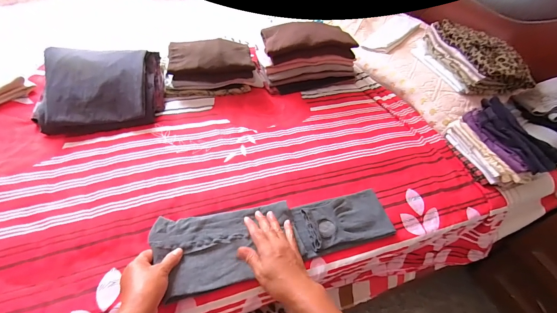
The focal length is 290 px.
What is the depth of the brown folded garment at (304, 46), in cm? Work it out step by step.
Edge pixels: (264, 51), (357, 43)
True size ≈ 28.0 cm
Apparent size = √((357 - 264)² + (51 - 43)²) = 93 px
Distance = focal length · true size / apparent size = 290 · 28.0 / 93 = 87.3 cm
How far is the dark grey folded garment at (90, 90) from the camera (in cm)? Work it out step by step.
Edge pixels: (35, 105), (164, 105)
True size ≈ 31.9 cm
Apparent size = 164 - 35 = 129 px
Distance = focal length · true size / apparent size = 290 · 31.9 / 129 = 71.7 cm
